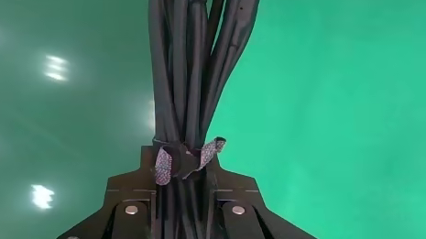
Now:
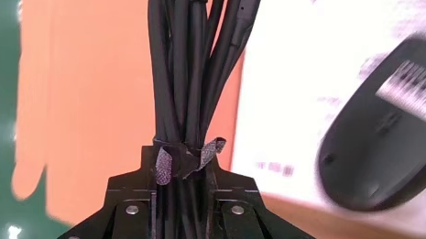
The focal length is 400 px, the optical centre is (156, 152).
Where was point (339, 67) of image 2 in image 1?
out of view
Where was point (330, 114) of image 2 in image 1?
out of view
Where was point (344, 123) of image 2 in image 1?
out of view
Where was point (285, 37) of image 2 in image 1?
out of view
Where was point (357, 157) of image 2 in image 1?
out of view
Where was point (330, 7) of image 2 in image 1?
out of view
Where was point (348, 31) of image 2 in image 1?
out of view
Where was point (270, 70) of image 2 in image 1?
out of view
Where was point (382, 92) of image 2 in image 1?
out of view
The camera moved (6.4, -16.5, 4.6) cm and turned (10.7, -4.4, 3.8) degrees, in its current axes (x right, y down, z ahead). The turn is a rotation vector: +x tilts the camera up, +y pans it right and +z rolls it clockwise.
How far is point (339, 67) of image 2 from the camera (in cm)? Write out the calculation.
In image 1: out of view, so can't triangulate
Depth ≈ 25.4 cm
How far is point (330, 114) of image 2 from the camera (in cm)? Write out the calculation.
In image 1: out of view, so can't triangulate
Depth ≈ 26.1 cm
